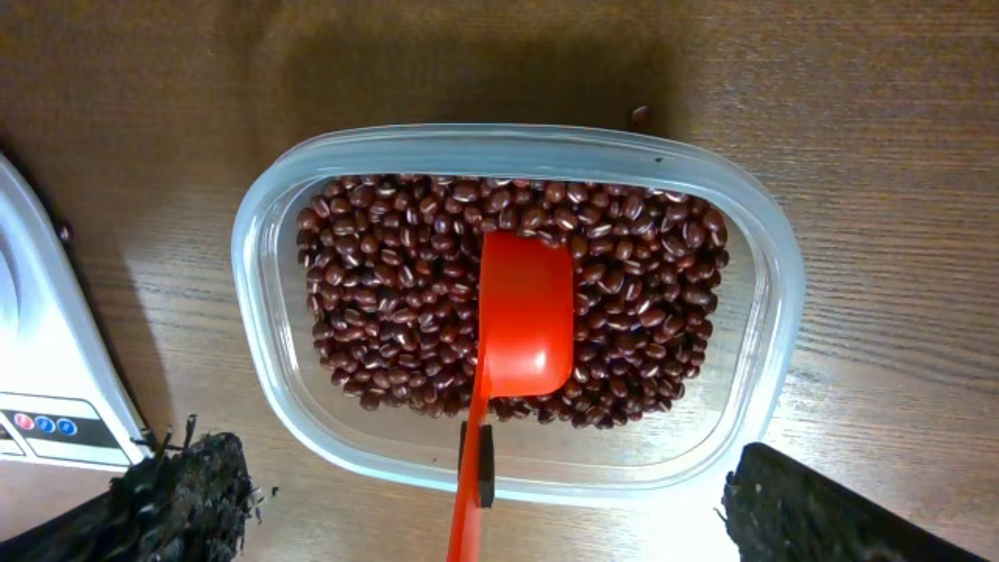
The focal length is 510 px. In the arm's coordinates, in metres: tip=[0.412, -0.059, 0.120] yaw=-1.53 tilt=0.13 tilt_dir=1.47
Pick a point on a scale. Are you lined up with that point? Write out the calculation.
Scale: pixel (71, 422)
Going straight down, the gripper lands at: (523, 315)
Error right in the picture ≈ -0.251 m
Error up in the picture ≈ -0.113 m
Picture right, in the arm's axes = (cos(yaw), sin(yaw)) = (cos(-1.53), sin(-1.53)) = (0.041, -0.999)
Picture up, in the arm's axes = (-sin(yaw), cos(yaw)) = (0.999, 0.041)
Move = error right * picture right + error up * picture up = -0.251 * (0.041, -0.999) + (-0.113) * (0.999, 0.041) = (-0.123, 0.246) m
Goal = tip + move = (0.412, -0.059) + (-0.123, 0.246) = (0.289, 0.187) m
Distance to move = sqrt((-0.123)^2 + 0.246^2) = 0.275 m
Lined up (within 0.02 m)? 0.275 >= 0.02, so no
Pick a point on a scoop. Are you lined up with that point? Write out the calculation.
Scoop: pixel (525, 280)
Going straight down, the gripper lands at: (523, 315)
Error right in the picture ≈ -0.001 m
Error up in the picture ≈ 0.008 m
Picture right, in the arm's axes = (cos(yaw), sin(yaw)) = (cos(-1.53), sin(-1.53)) = (0.041, -0.999)
Picture up, in the arm's axes = (-sin(yaw), cos(yaw)) = (0.999, 0.041)
Move = error right * picture right + error up * picture up = -0.001 * (0.041, -0.999) + 0.008 * (0.999, 0.041) = (0.008, 0.001) m
Goal = tip + move = (0.412, -0.059) + (0.008, 0.001) = (0.420, -0.058) m
Distance to move = sqrt(0.008^2 + 0.001^2) = 0.008 m
Lined up (within 0.02 m)? 0.008 < 0.02, so yes
